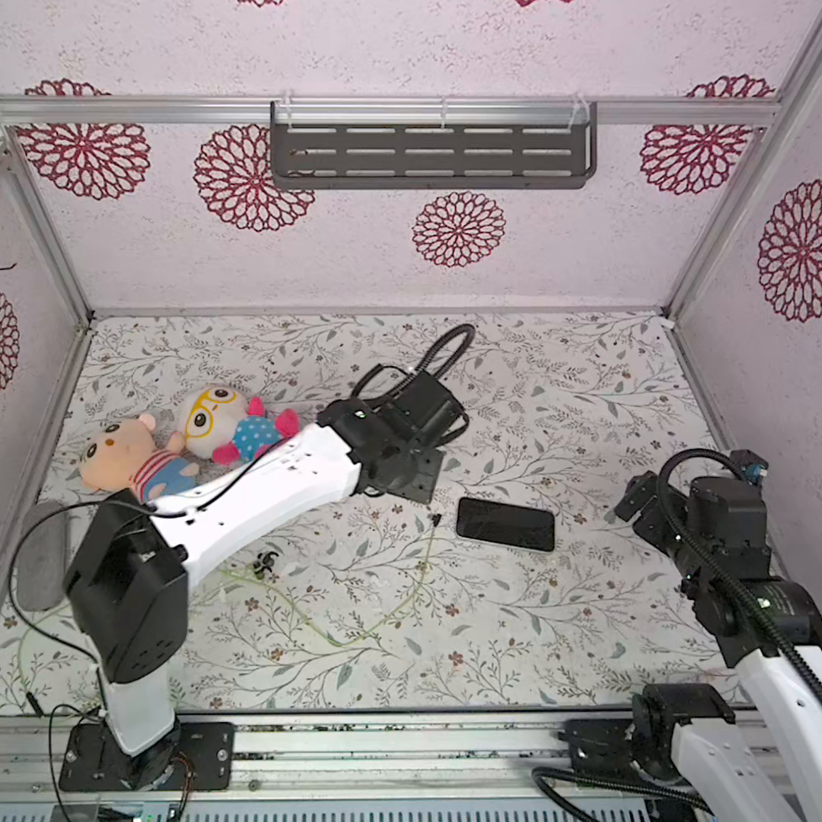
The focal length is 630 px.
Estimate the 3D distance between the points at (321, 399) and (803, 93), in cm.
86.5
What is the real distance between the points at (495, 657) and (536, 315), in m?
0.657
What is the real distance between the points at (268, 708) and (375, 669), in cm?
14.4
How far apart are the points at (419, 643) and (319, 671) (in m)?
0.139
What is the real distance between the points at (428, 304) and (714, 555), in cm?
78.6
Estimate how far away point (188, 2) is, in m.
0.845
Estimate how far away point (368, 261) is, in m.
1.198
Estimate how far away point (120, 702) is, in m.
0.556
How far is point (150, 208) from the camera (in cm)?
109.6
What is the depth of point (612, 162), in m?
1.041
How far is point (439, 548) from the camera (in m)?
0.932
